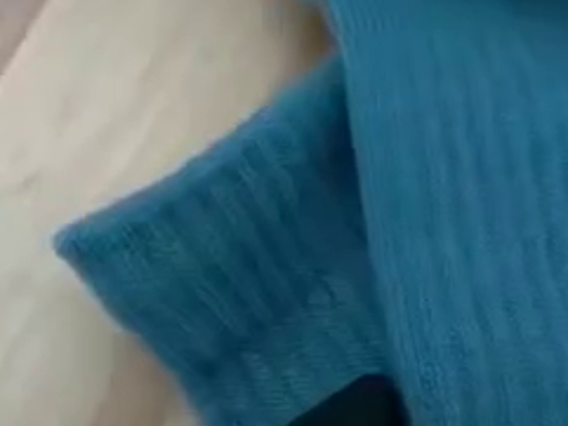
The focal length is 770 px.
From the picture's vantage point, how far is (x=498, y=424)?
0.307ft

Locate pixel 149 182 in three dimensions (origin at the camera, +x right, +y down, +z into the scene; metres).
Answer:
(-0.020, -0.004, 0.127)

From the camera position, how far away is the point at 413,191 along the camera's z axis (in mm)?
105

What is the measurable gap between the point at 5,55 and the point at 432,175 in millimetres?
74

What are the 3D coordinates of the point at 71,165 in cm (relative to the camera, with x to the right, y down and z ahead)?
(-3.1, -0.7, 12.9)

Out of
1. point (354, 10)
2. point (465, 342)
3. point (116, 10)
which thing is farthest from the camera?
point (116, 10)

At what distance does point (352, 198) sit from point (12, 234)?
0.051 meters

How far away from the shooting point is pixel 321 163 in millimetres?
114

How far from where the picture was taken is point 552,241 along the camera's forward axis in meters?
0.102

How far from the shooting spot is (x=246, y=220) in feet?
0.367

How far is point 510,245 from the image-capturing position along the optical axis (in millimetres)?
102

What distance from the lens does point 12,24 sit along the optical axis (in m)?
0.140

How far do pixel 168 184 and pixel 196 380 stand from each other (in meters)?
0.028

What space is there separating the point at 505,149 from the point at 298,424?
49mm

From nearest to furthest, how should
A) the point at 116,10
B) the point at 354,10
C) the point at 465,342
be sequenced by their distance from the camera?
1. the point at 465,342
2. the point at 354,10
3. the point at 116,10

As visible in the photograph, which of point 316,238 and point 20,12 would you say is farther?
point 20,12

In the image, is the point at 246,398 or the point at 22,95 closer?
the point at 246,398

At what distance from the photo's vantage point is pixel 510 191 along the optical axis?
0.104 meters

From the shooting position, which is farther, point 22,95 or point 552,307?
point 22,95

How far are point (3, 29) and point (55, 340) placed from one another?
54 mm

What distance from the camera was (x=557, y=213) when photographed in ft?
0.337

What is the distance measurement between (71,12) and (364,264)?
67mm

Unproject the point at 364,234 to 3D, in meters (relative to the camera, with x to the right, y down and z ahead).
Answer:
(0.012, 0.003, 0.113)
